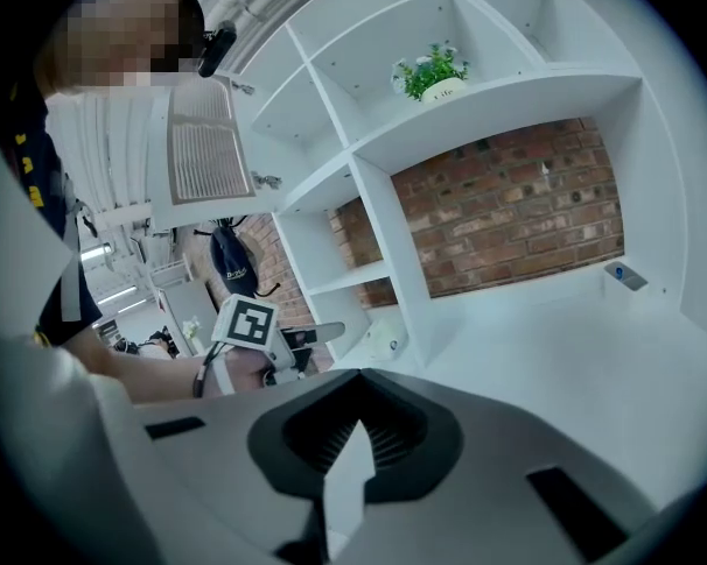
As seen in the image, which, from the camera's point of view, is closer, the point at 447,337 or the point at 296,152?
the point at 447,337

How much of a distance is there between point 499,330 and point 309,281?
540mm

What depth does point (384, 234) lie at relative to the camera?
337mm

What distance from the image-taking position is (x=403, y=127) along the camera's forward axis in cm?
25.6

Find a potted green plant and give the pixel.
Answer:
[433,71]

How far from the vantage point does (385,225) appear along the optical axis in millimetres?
350

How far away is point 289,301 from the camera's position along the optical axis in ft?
3.565

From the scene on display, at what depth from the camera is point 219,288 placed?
172.7 cm

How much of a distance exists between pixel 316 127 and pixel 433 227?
580mm

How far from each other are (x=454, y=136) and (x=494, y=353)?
52.2cm

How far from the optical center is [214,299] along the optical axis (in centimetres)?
198.3

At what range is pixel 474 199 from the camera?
18.06 inches

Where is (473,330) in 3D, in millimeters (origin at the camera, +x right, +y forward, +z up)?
(326, 414, -131)

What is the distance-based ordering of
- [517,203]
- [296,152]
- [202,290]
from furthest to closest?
1. [202,290]
2. [296,152]
3. [517,203]

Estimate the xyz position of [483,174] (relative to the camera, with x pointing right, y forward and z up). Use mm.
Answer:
(400, 417, 340)

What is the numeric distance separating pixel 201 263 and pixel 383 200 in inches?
99.60

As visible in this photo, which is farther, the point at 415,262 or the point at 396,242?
the point at 415,262

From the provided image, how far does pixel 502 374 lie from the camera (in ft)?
0.843
